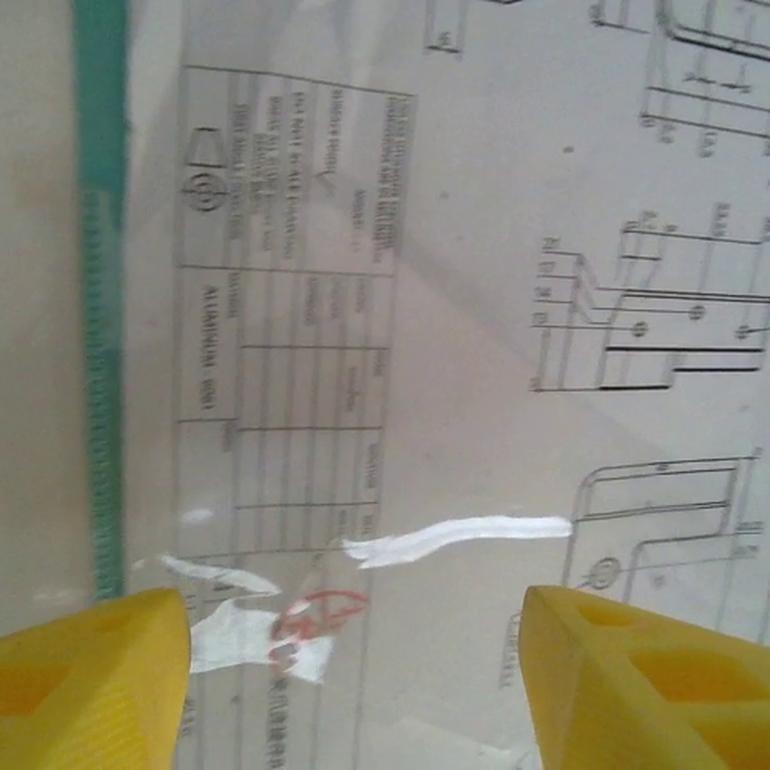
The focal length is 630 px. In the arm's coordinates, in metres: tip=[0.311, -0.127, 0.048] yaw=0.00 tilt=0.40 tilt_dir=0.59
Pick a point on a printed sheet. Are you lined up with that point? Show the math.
Printed sheet: pixel (504, 323)
Where the gripper would land: (298, 527)
Offset right in the picture ~ 0.042 m
Offset up in the picture ~ 0.038 m
Picture right, in the arm's axes = (cos(yaw), sin(yaw)) = (cos(0.00), sin(0.00)) = (1.000, 0.000)
Picture up, in the arm's axes = (-sin(yaw), cos(yaw)) = (0.000, 1.000)
Move = offset right * picture right + offset up * picture up = 0.042 * (1.000, 0.000) + 0.038 * (0.000, 1.000) = (0.042, 0.038) m
Target = tip + move = (0.311, -0.127) + (0.042, 0.038) = (0.353, -0.089) m
Length of the move = sqrt(0.042**2 + 0.038**2) = 0.057 m
Lined up (within 0.02 m)? 0.057 >= 0.02, so no
